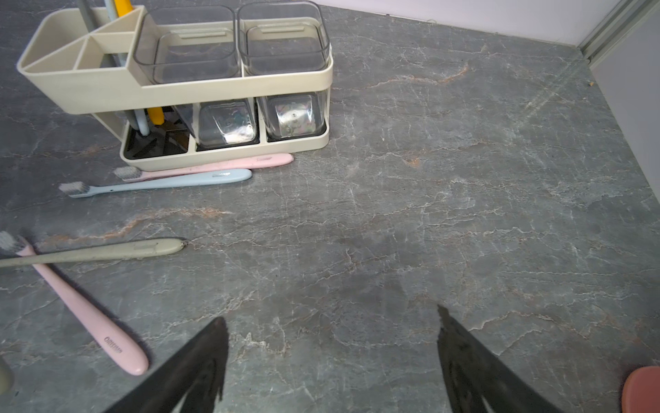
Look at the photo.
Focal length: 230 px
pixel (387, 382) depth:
7.6 inches
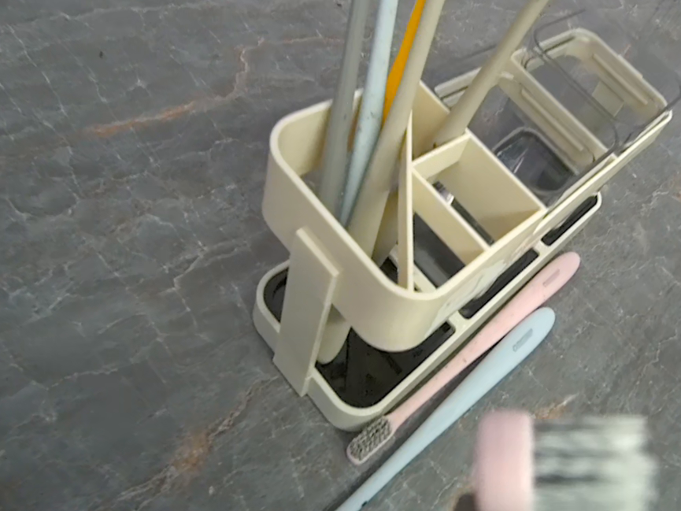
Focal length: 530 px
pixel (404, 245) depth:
6.9 inches
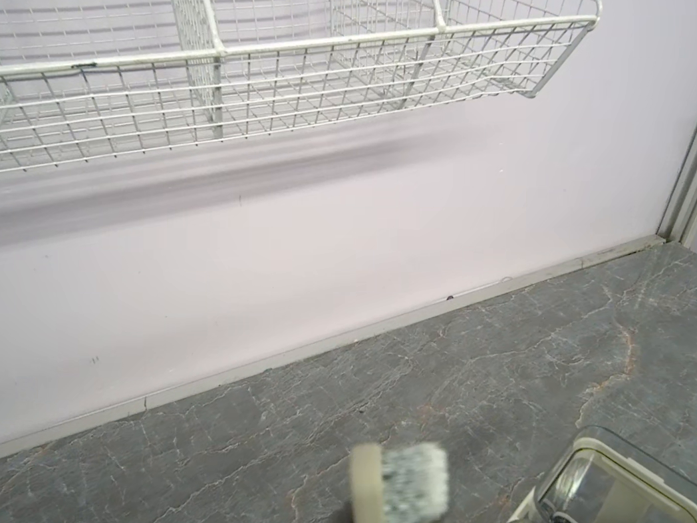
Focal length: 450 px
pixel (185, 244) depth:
16.2 inches
